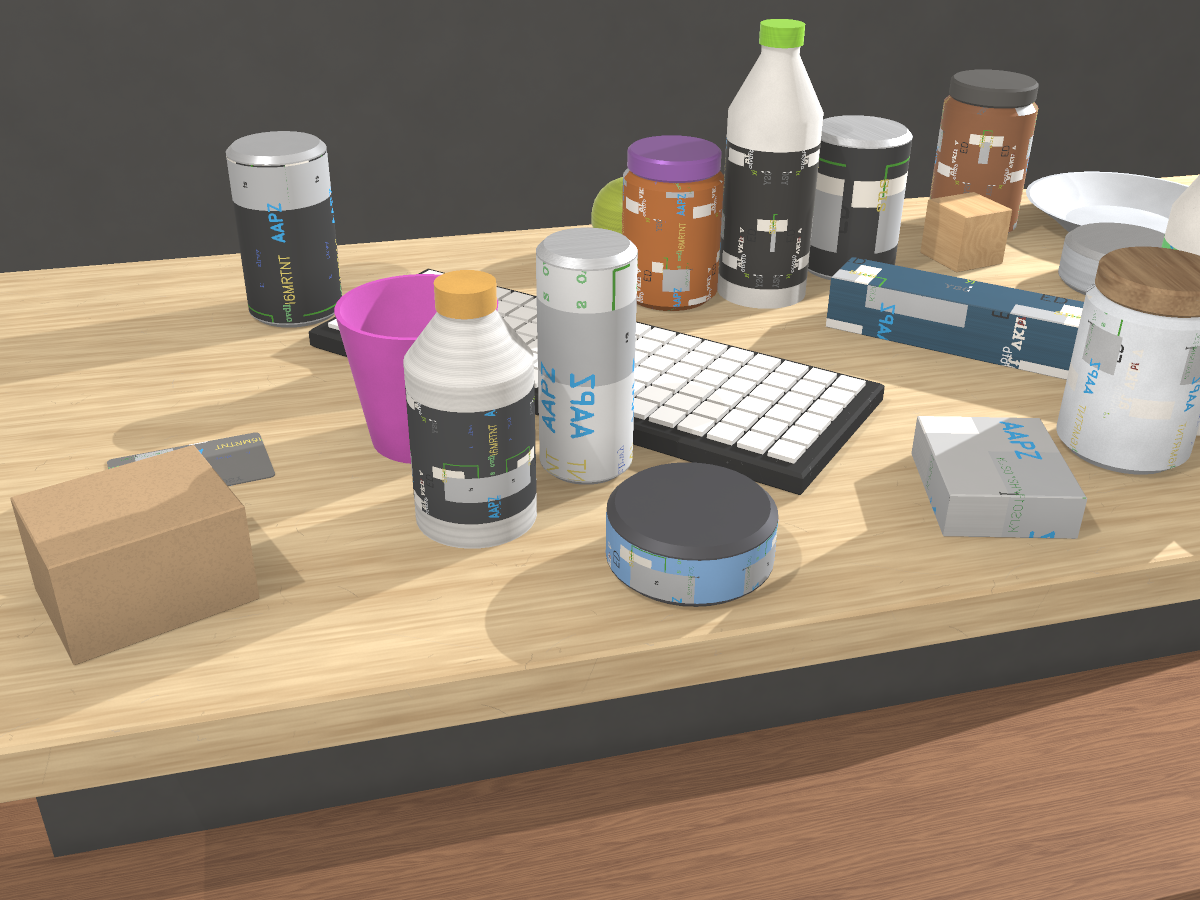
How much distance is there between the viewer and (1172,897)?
142.8 cm

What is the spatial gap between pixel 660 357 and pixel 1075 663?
3.973ft

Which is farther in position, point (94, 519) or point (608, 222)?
point (608, 222)

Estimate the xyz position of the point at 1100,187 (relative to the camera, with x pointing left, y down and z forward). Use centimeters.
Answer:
(-44.6, -23.4, 110.2)

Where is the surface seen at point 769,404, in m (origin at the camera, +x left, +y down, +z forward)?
(-0.101, -0.027, 0.738)

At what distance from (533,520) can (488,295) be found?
130 mm

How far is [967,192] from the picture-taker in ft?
3.290

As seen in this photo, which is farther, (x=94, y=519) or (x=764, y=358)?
(x=764, y=358)

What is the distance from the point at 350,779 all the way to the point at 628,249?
107.0 cm

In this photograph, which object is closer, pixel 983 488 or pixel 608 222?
pixel 983 488

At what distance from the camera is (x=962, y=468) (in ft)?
2.159

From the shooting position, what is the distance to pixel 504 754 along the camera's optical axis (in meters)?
1.565

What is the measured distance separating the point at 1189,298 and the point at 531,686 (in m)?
0.397

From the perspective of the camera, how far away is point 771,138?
838 mm

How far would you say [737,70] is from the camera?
3.928ft

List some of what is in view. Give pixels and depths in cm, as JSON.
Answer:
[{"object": "can", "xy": [586, 353], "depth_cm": 64.5}, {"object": "jar", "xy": [986, 137], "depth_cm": 97.7}]

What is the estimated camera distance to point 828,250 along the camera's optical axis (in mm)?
934

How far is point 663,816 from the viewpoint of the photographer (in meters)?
1.527
